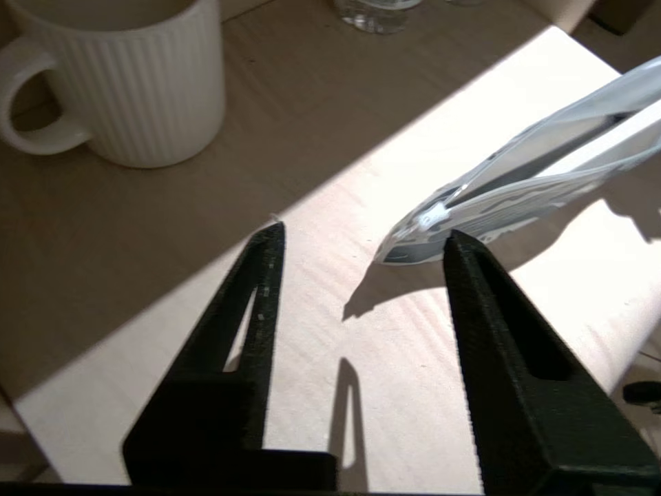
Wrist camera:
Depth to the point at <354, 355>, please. about 22.3 cm
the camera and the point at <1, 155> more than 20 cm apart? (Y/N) Y
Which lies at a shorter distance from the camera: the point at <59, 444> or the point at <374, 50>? the point at <59, 444>
